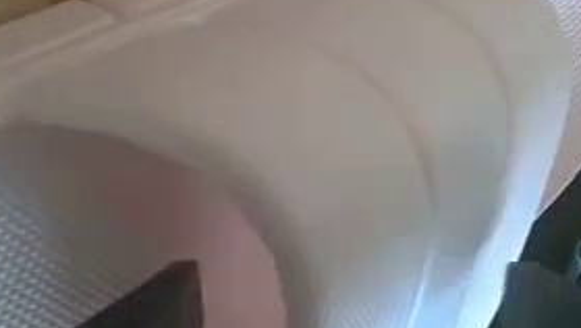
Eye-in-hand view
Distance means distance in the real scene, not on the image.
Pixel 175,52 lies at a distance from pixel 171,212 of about 0.03 m.
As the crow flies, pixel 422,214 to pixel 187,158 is 0.04 m.
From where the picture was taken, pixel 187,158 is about 0.09 m away.
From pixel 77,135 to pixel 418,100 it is 0.05 m.
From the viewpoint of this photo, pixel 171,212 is 0.11 m away.
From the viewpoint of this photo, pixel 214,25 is 0.10 m away.
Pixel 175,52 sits 0.09 m from the camera.
